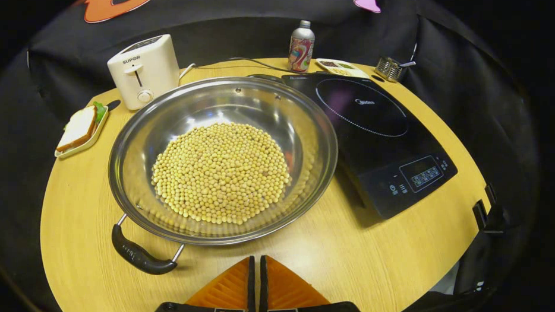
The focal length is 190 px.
How far is the white toaster seen at (144, 71) from where the picture was taken? 26.6cm
Looking at this photo, what's the depth of the flat black induction cooktop seen at (377, 135)? 25.7cm
Does the slim metal bottle seen at (301, 46) fall at a range of less than 60cm from the camera? Yes or no? yes
Give the 3D distance separating the slim metal bottle seen at (301, 46) and the flat black induction cooktop seen at (377, 135). 34.4cm
Say how far the surface at (138, 260) is from the white toaster seen at (144, 71). 36.0cm
Is the distance from the camera to the surface at (138, 260) smaller than the distance from the camera to the surface at (328, 272)? Yes or no? yes
How far does the camera sit from the surface at (158, 56)? 26.6cm
From this vantage point, how far off is the surface at (385, 121)? 28.5cm
